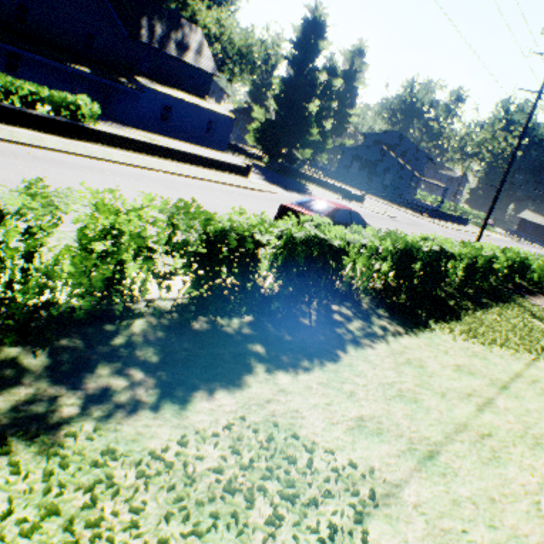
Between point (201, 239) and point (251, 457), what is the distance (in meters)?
3.12

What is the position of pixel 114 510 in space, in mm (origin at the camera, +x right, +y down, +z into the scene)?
(-1203, 1868, 3905)

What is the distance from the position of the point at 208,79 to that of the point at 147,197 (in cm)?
4514

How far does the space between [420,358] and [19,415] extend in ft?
22.6

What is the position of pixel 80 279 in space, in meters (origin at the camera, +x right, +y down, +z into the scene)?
(-2.60, 0.09, 6.76)

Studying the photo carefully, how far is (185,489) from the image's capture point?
4280 millimetres

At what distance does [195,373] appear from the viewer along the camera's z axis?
6.18m

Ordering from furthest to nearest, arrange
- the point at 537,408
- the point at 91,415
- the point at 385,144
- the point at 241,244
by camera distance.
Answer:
the point at 385,144 > the point at 537,408 > the point at 241,244 > the point at 91,415

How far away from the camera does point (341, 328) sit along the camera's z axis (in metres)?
9.28

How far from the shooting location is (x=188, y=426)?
5.16 m

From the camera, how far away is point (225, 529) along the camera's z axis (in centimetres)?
405

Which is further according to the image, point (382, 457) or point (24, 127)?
point (24, 127)

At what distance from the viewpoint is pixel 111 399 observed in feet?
17.2

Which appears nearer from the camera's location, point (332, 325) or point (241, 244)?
point (241, 244)

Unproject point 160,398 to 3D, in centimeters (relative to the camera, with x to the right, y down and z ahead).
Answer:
(-123, 142, 549)

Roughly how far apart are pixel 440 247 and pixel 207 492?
1085cm

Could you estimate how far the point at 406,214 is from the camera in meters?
47.2

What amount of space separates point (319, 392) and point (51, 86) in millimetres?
40296

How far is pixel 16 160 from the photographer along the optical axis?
1437 cm

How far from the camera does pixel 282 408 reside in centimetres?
598

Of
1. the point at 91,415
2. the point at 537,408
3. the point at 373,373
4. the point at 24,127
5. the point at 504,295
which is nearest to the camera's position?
the point at 91,415

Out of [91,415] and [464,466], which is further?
[464,466]

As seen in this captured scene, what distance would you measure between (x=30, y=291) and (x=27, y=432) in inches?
57.1
